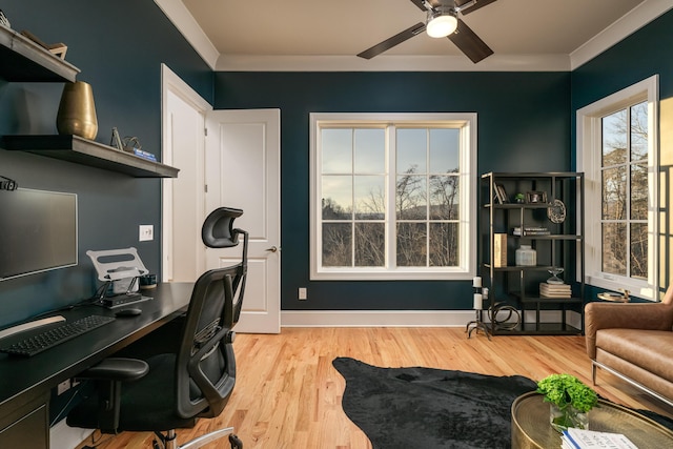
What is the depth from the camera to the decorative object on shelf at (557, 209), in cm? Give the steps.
Opposite edges: (556, 198), (556, 223)
Real size parallel to the image plane: about 27.7 cm
Size in the image = 223 - 198 = 25 px
Focal length: about 350 px
Depth = focal length * real size / size in the image = 350 * 27.7 / 25 = 387.8 cm
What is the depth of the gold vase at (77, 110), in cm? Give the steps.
Opposite edges: (77, 80), (77, 136)
Real size parallel to the image plane: about 26.1 cm
Size in the image = 136 - 80 = 56 px
Depth = focal length * real size / size in the image = 350 * 26.1 / 56 = 163.1 cm
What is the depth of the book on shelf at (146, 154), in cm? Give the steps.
Opposite edges: (132, 150), (156, 158)
Real size parallel to the image plane: about 15.4 cm
Size in the image = sqrt((156 - 132)^2 + (158 - 150)^2) = 25 px
Depth = focal length * real size / size in the image = 350 * 15.4 / 25 = 215.6 cm
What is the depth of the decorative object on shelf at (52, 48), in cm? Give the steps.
Opposite edges: (21, 30), (65, 57)
Real size parallel to the image plane: about 22.3 cm
Size in the image = sqrt((65 - 21)^2 + (57 - 30)^2) = 52 px
Depth = focal length * real size / size in the image = 350 * 22.3 / 52 = 150.1 cm
